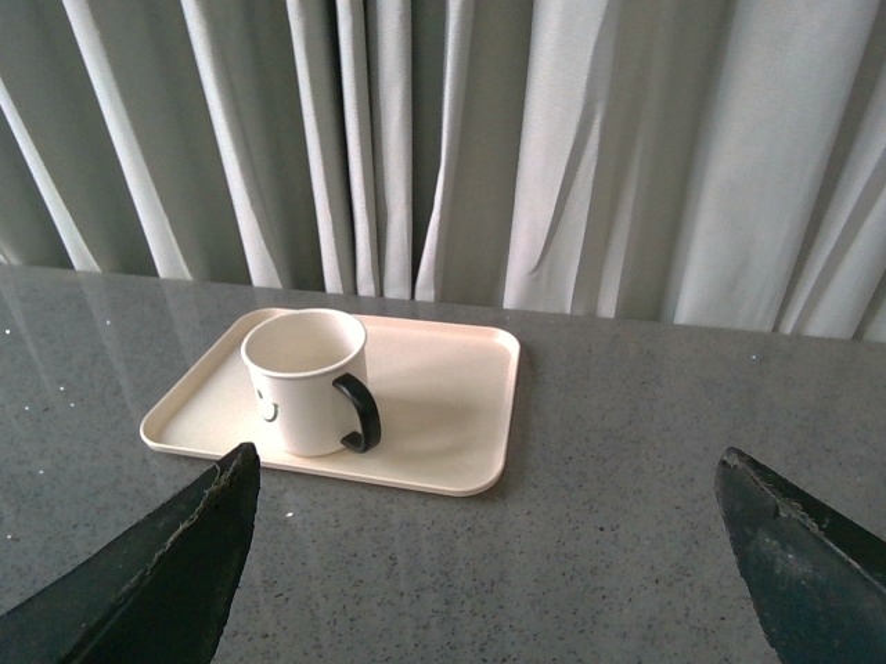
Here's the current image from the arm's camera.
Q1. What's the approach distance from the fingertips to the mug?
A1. Approx. 32.3cm

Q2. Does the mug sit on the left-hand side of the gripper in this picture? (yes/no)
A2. Yes

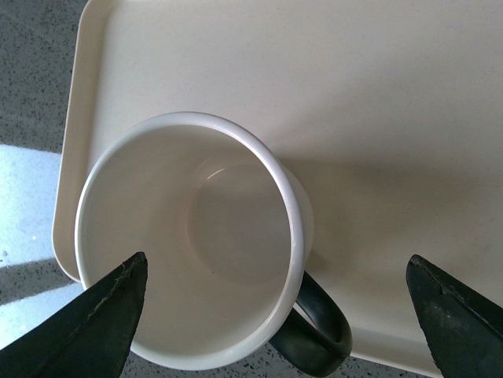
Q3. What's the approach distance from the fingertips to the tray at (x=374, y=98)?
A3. Approx. 10.8cm

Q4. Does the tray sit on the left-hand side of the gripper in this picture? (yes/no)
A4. No

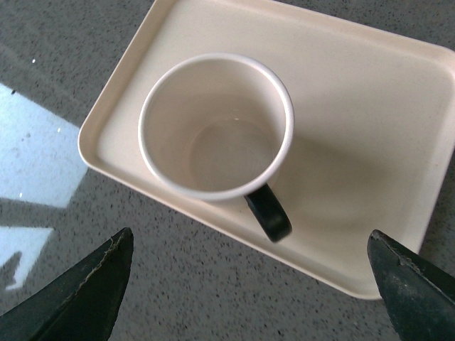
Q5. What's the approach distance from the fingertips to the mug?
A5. Approx. 16.8cm

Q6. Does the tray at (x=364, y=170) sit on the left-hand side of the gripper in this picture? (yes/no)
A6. No

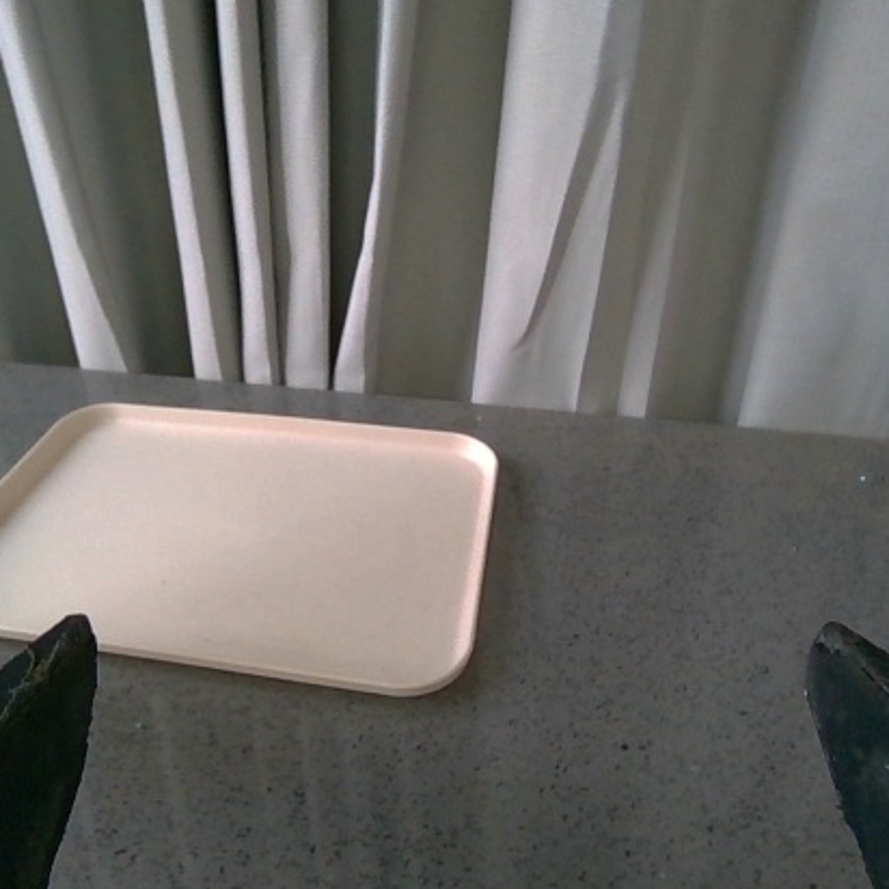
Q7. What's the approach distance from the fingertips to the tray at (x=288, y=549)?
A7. Approx. 32.8cm

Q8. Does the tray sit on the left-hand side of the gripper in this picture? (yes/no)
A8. Yes

